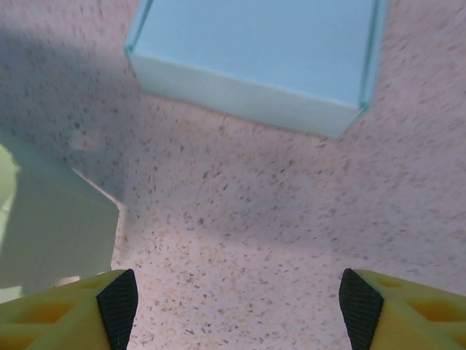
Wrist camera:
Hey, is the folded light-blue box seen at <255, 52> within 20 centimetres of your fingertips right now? yes
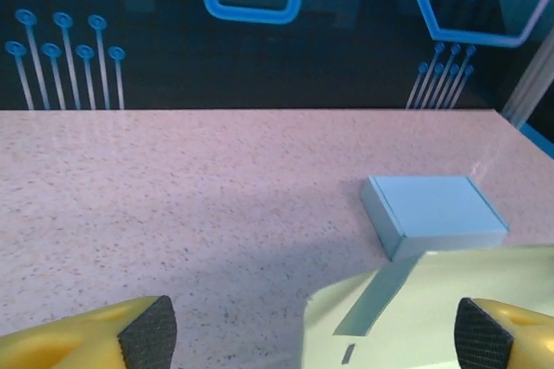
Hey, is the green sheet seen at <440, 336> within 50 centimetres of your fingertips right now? yes
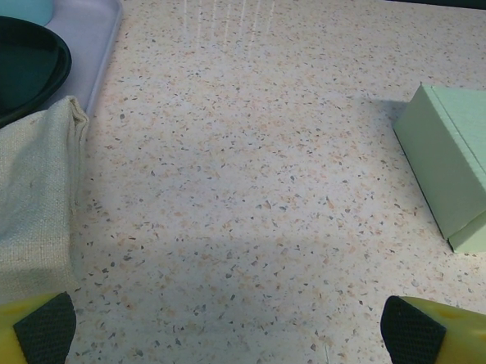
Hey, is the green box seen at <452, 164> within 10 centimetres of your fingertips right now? no
